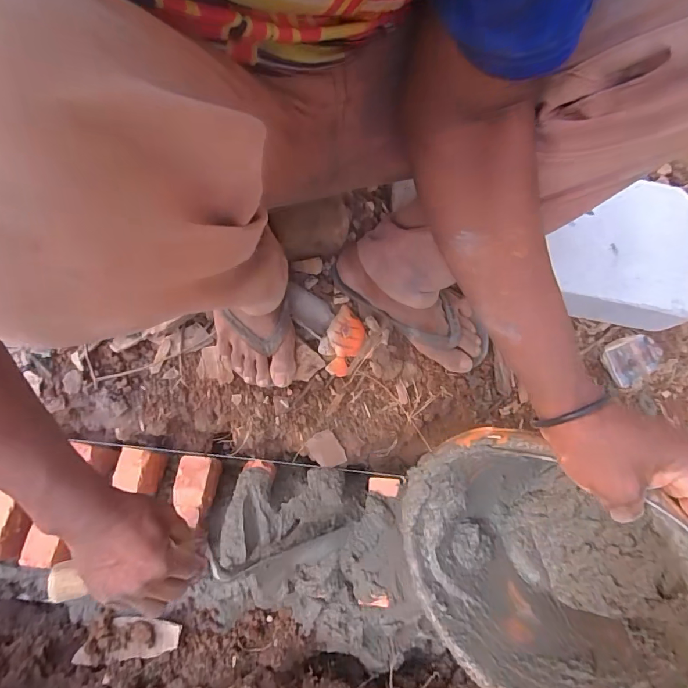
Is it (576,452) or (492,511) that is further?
(492,511)

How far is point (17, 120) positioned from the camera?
10.9cm

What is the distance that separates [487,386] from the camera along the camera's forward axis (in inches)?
22.84

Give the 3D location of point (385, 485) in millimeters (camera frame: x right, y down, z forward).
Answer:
(58, 198, 576)

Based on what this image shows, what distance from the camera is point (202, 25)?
0.19 m

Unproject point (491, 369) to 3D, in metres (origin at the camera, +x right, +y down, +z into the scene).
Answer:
(0.210, 0.037, 0.586)

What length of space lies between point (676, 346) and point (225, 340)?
64.7cm

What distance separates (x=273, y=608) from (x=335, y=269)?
48.1 centimetres

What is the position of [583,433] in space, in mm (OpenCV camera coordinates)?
(165, 61, 283)

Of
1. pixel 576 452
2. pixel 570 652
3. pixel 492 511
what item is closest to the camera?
pixel 576 452

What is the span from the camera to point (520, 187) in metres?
0.28

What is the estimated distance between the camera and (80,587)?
14.73 inches

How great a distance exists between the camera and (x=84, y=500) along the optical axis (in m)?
0.34

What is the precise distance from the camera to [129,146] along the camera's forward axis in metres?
0.14

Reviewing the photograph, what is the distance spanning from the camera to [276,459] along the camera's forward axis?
2.068 ft

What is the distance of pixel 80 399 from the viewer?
0.57 meters

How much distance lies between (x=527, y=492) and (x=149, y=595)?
0.41 m

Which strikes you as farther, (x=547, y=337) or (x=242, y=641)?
(x=242, y=641)

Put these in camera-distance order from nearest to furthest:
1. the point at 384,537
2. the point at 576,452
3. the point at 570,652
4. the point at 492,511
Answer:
the point at 576,452
the point at 570,652
the point at 492,511
the point at 384,537

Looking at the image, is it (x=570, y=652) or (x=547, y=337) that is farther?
(x=570, y=652)

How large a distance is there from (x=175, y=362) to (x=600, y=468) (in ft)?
1.68

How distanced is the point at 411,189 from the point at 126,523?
528 mm

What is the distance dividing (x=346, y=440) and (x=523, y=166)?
0.40m
